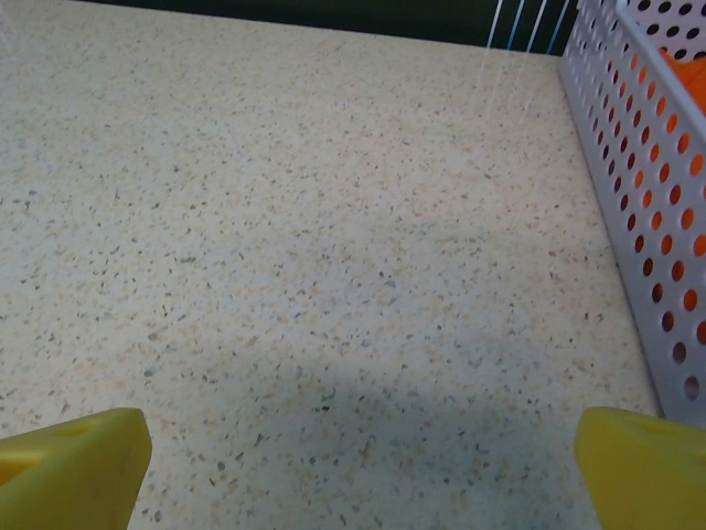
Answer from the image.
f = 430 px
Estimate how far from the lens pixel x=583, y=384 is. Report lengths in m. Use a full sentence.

Pixel x=583, y=384 is at a depth of 0.182 metres.

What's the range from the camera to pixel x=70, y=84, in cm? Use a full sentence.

Pixel x=70, y=84 appears at a camera distance of 31.5 centimetres.

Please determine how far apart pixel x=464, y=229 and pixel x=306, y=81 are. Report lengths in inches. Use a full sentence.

From pixel x=464, y=229 to pixel x=306, y=81 it is 7.2 inches.

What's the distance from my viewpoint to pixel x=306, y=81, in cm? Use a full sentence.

From the viewpoint of this photo, pixel x=306, y=81 is 33.1 centimetres away.

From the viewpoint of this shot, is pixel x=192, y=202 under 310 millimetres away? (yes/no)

Yes.

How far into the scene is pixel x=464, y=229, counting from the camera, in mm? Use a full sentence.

In camera coordinates, pixel x=464, y=229 has a depth of 237 millimetres.

